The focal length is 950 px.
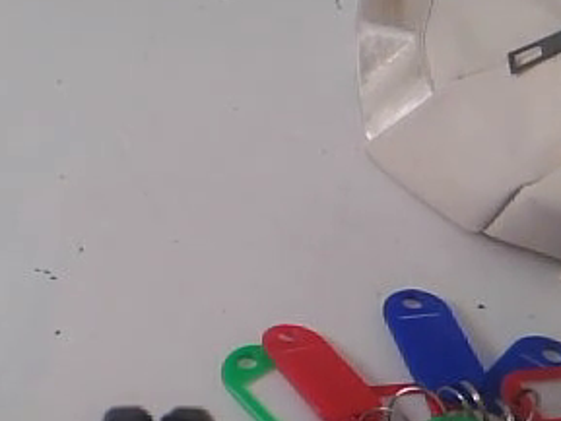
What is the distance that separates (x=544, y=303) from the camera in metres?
0.323

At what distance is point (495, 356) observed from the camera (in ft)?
1.000

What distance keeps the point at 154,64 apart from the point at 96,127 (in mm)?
52

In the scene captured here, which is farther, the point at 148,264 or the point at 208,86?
the point at 208,86

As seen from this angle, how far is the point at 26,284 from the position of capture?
309mm

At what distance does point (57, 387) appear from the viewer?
278 millimetres

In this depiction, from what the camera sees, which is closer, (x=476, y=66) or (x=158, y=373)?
(x=158, y=373)

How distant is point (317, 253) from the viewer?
0.332m

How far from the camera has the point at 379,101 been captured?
368mm

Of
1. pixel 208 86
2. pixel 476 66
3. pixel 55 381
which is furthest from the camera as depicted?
pixel 208 86

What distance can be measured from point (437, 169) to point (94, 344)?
0.429 ft

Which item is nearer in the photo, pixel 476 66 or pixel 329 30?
pixel 476 66

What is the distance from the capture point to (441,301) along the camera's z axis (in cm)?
31.6

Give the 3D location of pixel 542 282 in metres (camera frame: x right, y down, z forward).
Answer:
(0.085, 0.024, 0.330)

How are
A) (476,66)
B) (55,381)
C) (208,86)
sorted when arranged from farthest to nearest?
(208,86) > (476,66) > (55,381)

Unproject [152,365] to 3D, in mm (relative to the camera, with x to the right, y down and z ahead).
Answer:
(-39, 47, 288)

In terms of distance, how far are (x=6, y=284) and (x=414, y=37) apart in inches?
6.96

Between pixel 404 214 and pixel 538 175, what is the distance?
0.061 meters

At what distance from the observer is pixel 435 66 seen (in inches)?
13.85

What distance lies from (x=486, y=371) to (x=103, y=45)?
0.222 metres

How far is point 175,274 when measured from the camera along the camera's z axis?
12.51 inches

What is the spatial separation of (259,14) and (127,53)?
6.9 centimetres

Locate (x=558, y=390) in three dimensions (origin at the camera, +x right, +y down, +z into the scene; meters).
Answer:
(0.079, 0.052, 0.291)
